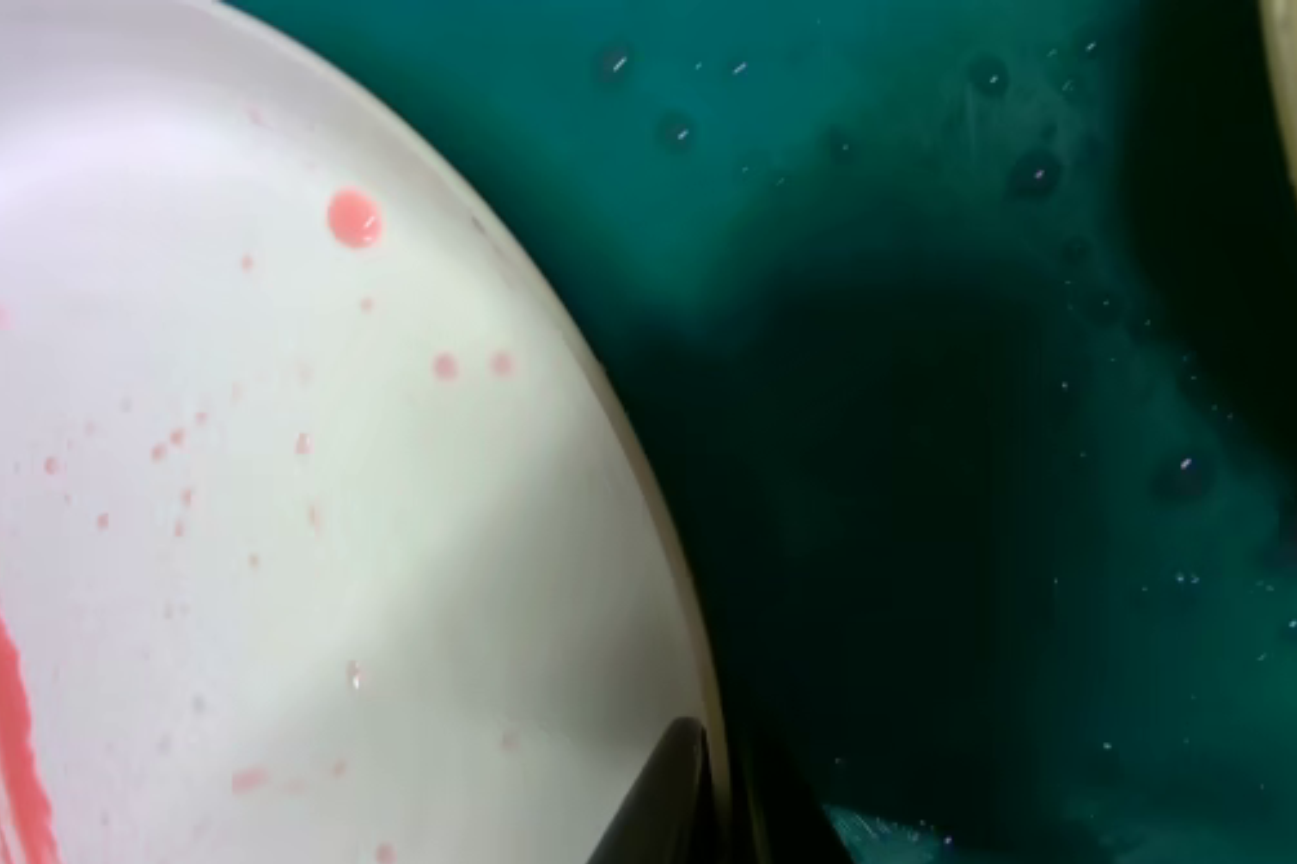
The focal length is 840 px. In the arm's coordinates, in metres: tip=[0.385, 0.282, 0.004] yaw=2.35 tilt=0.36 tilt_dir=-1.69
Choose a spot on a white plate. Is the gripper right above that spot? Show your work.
White plate: pixel (264, 465)
Going straight down, the gripper lands at: (727, 749)
Offset right in the picture: about -0.062 m
Offset up in the picture: about 0.032 m
Picture right, in the arm's axes = (cos(yaw), sin(yaw)) = (cos(2.35), sin(2.35)) = (-0.703, 0.711)
Picture up, in the arm's axes = (-sin(yaw), cos(yaw)) = (-0.711, -0.703)
Move = offset right * picture right + offset up * picture up = -0.062 * (-0.703, 0.711) + 0.032 * (-0.711, -0.703) = (0.021, -0.067) m
Target = tip + move = (0.385, 0.282) + (0.021, -0.067) = (0.406, 0.215) m
Distance to move = sqrt(0.021^2 + (-0.067)^2) = 0.070 m
Lined up (within 0.02 m)? 0.070 >= 0.02, so no
